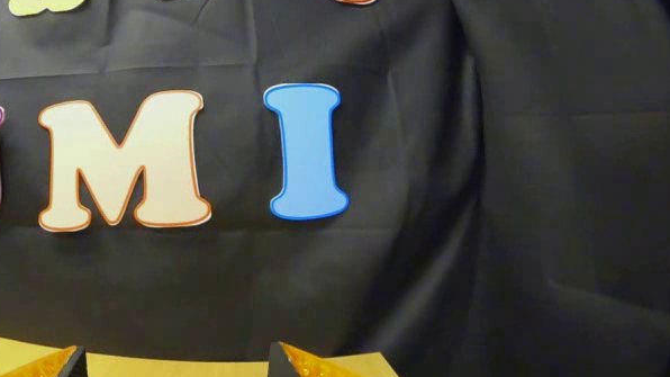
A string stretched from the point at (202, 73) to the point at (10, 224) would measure 0.608 m.
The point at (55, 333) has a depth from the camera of 0.599 m.
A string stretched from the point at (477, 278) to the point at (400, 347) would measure 0.277 m.
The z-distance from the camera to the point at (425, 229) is 0.847 m.
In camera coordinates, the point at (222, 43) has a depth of 0.757 m.
